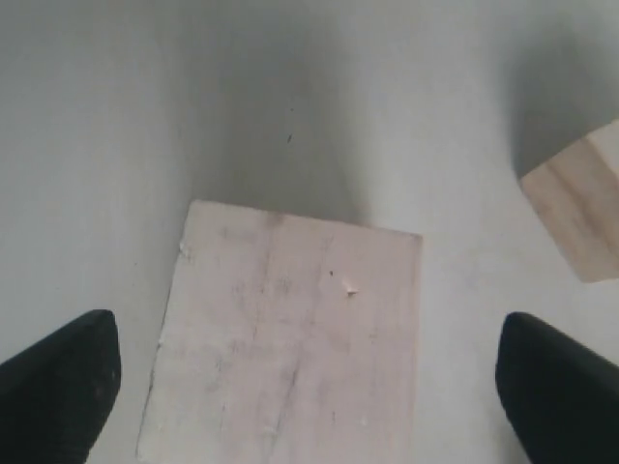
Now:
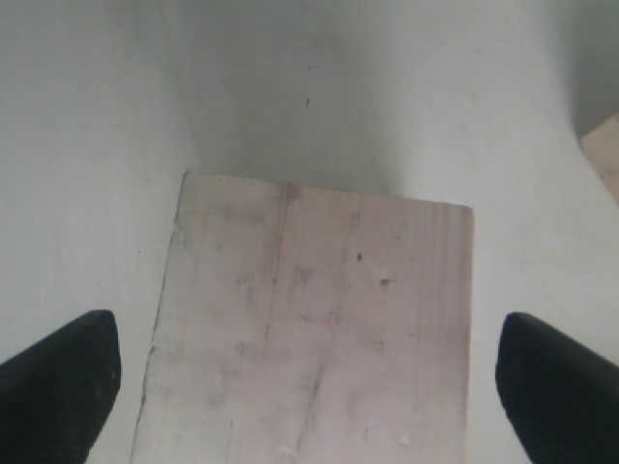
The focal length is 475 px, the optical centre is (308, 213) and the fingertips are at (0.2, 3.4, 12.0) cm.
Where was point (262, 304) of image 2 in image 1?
[251, 310]
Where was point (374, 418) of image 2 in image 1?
[340, 403]
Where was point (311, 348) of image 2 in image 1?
[290, 346]
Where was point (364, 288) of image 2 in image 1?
[334, 298]
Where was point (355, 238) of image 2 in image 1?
[328, 258]
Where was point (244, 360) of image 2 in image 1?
[235, 355]
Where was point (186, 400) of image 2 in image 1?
[186, 388]
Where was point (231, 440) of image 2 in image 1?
[223, 421]
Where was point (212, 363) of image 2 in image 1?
[209, 358]
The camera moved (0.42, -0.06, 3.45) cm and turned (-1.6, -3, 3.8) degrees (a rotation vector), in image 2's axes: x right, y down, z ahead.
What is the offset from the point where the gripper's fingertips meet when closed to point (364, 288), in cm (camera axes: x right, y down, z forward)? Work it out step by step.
Match in image 1: (334, 298)
Lens distortion: small
With the camera's turn undone = (334, 298) rotated by (1.6, 3, -3.8) degrees = (364, 282)
Parallax in y = 282 − 288 = -6 px, too small to triangulate
Depth ≈ 12.2 cm
Right of the camera = (x − centre x) × depth ÷ focal length = (364 − 308) × 12.2 ÷ 475 = 1.4 cm
Down from the camera = (y − centre y) × depth ÷ focal length = (288 − 213) × 12.2 ÷ 475 = 1.9 cm
Offset = (right, down, depth) − fingertips = (1.4, 1.9, 12.2) − (0.2, 3.4, 12.0) = (1.2, -1.5, 0.2) cm
Between the fingers? maybe
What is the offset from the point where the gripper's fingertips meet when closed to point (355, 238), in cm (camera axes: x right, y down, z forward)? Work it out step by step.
Match in image 1: (328, 258)
Lens distortion: small
With the camera's turn undone = (328, 258) rotated by (1.6, 3, -3.8) degrees = (355, 243)
Parallax in y = 243 − 238 = 5 px, too small to triangulate
Depth ≈ 12.5 cm
Right of the camera = (x − centre x) × depth ÷ focal length = (355 − 308) × 12.5 ÷ 475 = 1.2 cm
Down from the camera = (y − centre y) × depth ÷ focal length = (238 − 213) × 12.5 ÷ 475 = 0.7 cm
Offset = (right, down, depth) − fingertips = (1.2, 0.7, 12.5) − (0.2, 3.4, 12.0) = (1.0, -2.7, 0.5) cm
Between the fingers? no
